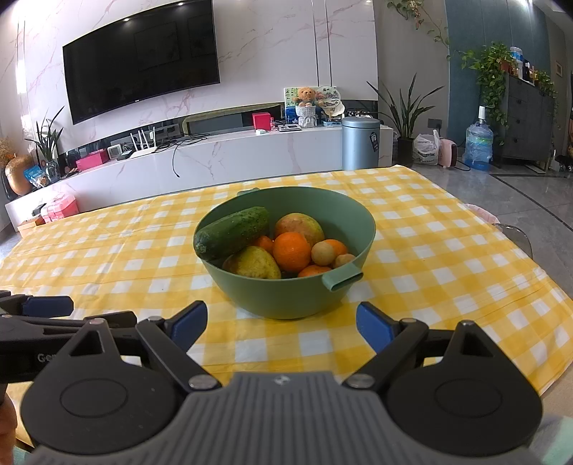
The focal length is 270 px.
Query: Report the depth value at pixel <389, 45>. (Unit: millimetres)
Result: approximately 1564mm
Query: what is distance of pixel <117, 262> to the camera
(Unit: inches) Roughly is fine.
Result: approximately 15in
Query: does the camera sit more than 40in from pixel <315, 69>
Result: yep
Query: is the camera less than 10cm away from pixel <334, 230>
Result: nope
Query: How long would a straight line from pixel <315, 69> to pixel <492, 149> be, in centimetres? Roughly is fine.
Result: approximately 177cm
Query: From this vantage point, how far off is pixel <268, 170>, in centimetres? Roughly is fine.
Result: approximately 176cm
